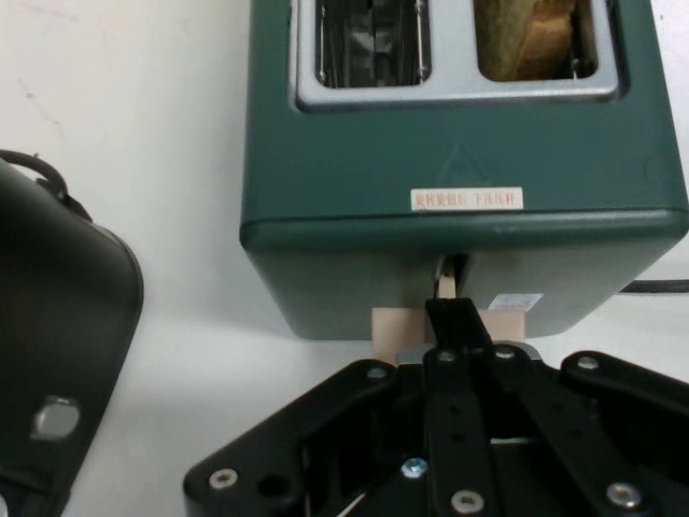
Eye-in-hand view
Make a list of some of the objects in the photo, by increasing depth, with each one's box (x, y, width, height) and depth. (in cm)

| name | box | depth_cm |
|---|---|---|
| green toaster | [240, 0, 449, 339] | 18.3 |
| bread slice | [475, 0, 102, 82] | 21.0 |

